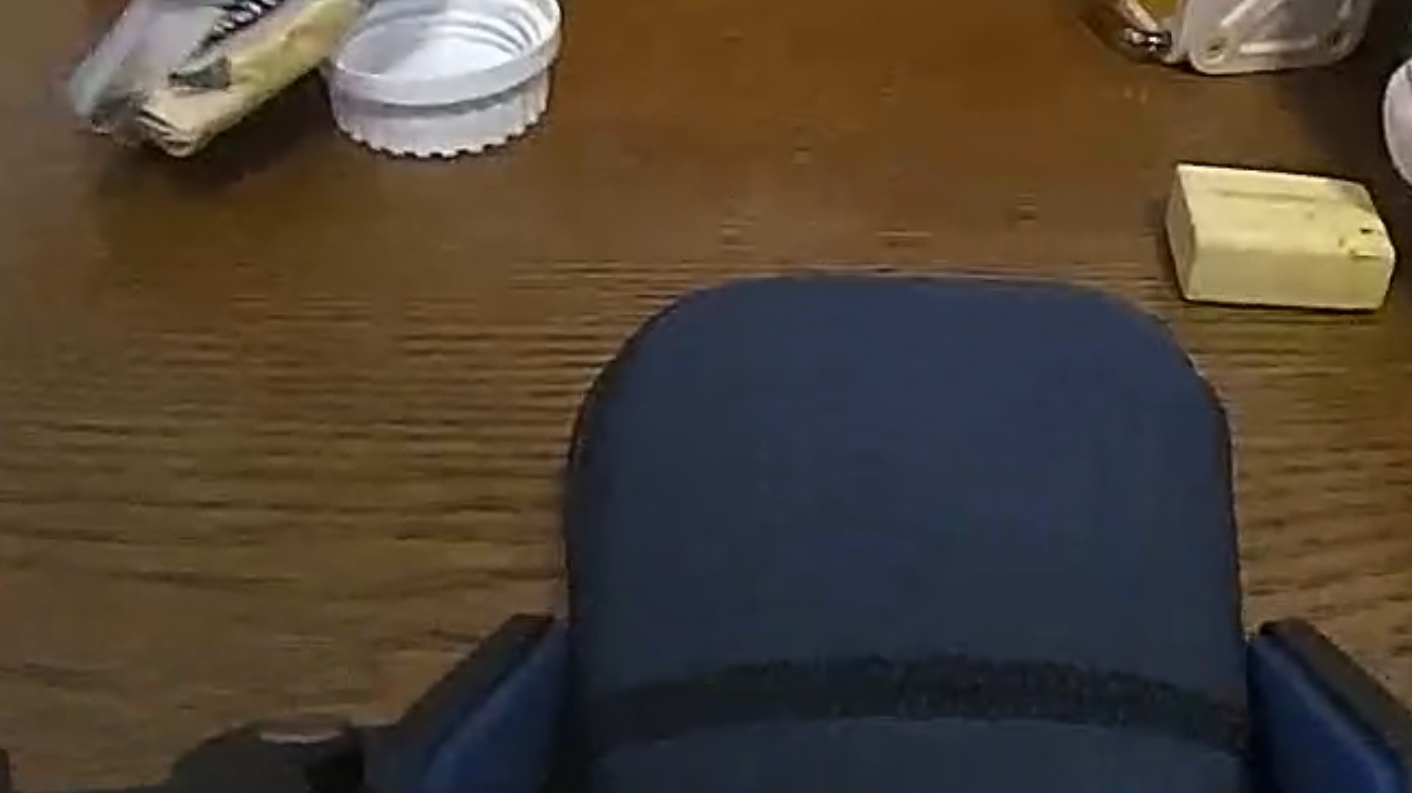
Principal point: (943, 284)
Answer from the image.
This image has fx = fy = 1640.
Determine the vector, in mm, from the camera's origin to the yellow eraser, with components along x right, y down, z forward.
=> (53, -3, 236)
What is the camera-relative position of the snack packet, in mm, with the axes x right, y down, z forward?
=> (-97, -36, 232)
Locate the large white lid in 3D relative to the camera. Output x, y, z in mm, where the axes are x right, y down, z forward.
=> (-74, -30, 249)
